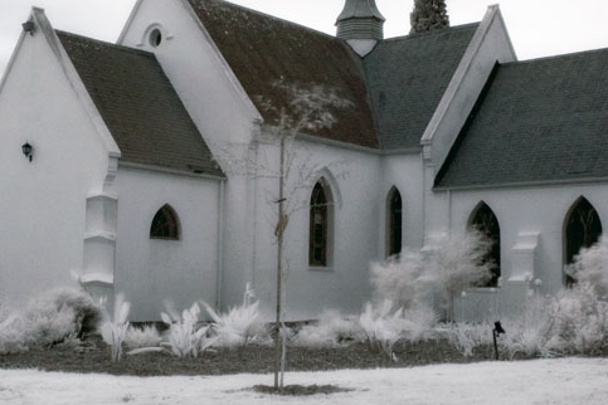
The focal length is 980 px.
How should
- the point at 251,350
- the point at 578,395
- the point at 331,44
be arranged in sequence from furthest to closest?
the point at 331,44 → the point at 251,350 → the point at 578,395

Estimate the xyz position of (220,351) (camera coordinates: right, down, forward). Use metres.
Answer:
(-1.69, 3.02, 20.05)

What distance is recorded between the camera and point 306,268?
99.7ft

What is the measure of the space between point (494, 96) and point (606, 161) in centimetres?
668

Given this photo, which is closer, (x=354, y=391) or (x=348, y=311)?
(x=354, y=391)

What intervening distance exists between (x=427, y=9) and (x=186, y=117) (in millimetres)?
23743

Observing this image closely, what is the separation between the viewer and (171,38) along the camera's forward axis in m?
30.6

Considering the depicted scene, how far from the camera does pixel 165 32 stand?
3082 centimetres

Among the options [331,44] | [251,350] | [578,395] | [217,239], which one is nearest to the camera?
[578,395]

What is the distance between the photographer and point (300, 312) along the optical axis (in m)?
30.1

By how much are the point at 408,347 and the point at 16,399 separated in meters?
9.66

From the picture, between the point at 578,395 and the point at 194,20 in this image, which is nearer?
the point at 578,395

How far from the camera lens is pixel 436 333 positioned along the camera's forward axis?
78.2 feet

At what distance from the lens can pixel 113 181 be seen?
83.2 ft

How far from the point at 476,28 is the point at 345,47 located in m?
5.31

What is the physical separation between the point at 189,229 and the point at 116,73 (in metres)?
5.15

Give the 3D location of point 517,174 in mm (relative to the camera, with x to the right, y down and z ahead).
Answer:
(6466, -863, 29853)

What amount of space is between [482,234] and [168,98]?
34.5 feet

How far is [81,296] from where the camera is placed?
859 inches

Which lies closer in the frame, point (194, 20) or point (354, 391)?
point (354, 391)

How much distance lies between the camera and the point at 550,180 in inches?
1131

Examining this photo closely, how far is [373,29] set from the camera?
42014 millimetres

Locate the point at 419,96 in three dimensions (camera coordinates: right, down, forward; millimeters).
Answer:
(3986, -3665, 33781)
